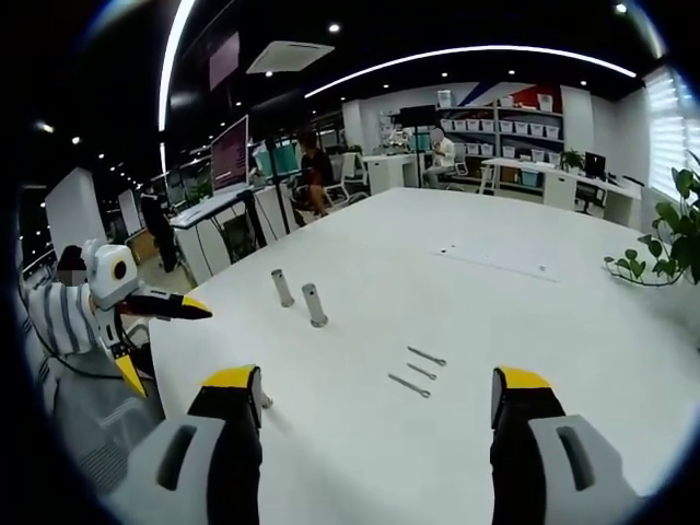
Question: What's the depth to the point at 438,193 (cm)? No need to be exact. Just the number.
Answer: 95

Question: From the point at 438,193, how far is the point at 366,217 (cm)? No need to be exact. Just the number.
Answer: 40

Question: depth of the point at 452,445
Use cm. No need to be exact. Just the number.
Answer: 16

